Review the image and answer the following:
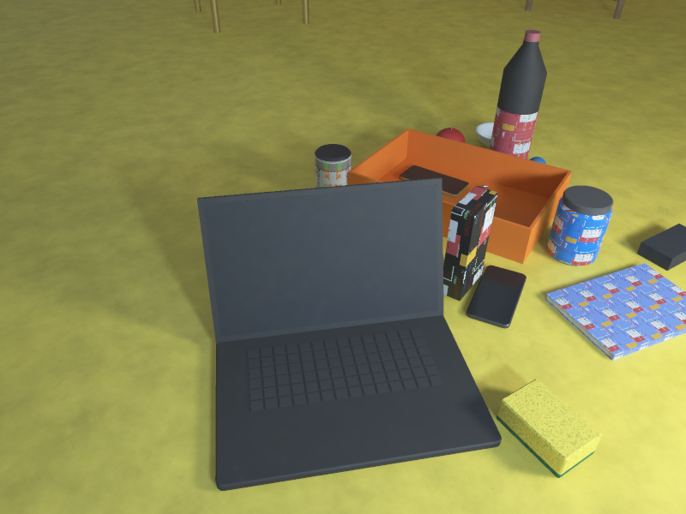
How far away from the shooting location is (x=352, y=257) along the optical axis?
32.53 inches

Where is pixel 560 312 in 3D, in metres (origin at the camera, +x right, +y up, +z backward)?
(0.353, -0.090, -0.899)

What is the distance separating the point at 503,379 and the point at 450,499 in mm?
209

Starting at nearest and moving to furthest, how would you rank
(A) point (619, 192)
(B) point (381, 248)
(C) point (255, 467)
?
1. (C) point (255, 467)
2. (B) point (381, 248)
3. (A) point (619, 192)

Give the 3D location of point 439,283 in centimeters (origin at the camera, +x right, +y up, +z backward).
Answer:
(15.0, -4.2, -86.1)

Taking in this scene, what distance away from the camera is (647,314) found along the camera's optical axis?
0.880 m

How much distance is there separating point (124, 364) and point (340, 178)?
54.7 centimetres

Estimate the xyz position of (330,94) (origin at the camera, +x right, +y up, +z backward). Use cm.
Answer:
(-3.8, 49.3, -167.8)

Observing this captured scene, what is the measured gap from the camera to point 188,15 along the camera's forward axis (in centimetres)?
243.6

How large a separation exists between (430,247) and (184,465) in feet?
1.497

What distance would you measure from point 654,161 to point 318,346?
3.310 ft

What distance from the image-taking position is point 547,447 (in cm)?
66.0

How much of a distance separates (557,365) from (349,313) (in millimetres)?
315

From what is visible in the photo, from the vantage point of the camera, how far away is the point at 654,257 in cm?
100.1

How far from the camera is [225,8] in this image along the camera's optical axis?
2.540 metres

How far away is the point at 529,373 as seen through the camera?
2.608 ft

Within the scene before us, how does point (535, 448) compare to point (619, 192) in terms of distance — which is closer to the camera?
point (535, 448)

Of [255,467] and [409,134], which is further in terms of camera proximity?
[409,134]

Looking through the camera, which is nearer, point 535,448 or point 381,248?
point 535,448

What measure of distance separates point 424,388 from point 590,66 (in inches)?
63.13

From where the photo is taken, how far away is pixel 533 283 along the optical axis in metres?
0.960

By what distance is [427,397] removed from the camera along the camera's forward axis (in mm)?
746

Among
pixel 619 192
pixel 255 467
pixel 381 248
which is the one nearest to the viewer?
pixel 255 467
